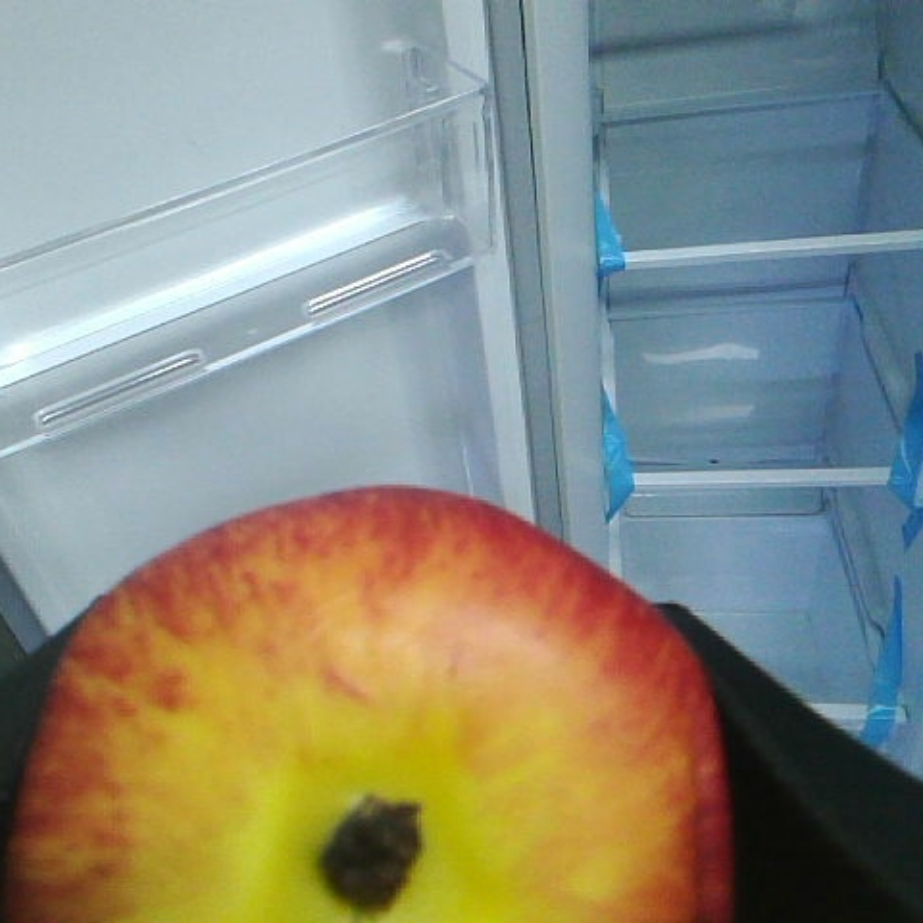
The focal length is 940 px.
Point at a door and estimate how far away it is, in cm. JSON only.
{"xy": [168, 116], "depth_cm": 44.2}
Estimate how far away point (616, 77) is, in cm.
100.5
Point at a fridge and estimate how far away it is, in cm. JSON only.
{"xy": [743, 385], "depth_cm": 121.4}
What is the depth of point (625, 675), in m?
0.085
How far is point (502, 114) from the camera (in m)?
0.536
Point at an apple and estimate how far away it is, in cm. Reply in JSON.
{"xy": [368, 673], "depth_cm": 8.0}
